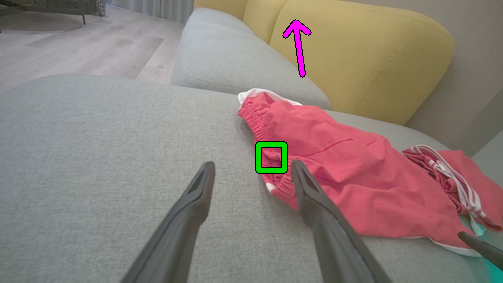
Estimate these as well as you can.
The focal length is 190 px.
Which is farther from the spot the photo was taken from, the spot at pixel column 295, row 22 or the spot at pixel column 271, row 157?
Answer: the spot at pixel column 295, row 22
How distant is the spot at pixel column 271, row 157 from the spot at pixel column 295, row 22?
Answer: approximately 122.5 cm
